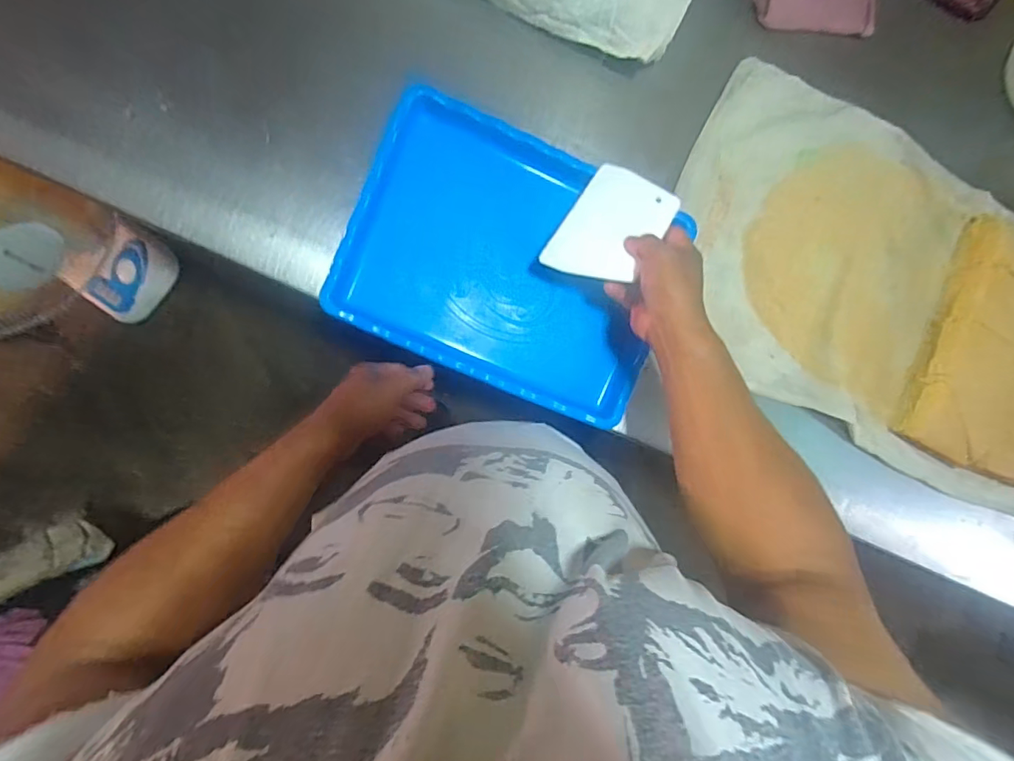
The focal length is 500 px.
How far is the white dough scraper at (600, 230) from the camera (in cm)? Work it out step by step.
Edges: (640, 176), (574, 276)
Physical size ≈ 13.3 cm
Size in pixels = √((640 - 574)² + (276 - 176)²) = 120 px
Depth = focal length · physical size / size in pixels = 500 · 13.3 / 120 = 55.4 cm
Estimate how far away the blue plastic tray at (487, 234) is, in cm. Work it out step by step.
Edges: (345, 226), (647, 349)
Physical size ≈ 39.2 cm
Size in pixels = √((647 - 345)² + (349 - 226)²) = 326 px
Depth = focal length · physical size / size in pixels = 500 · 39.2 / 326 = 60.1 cm
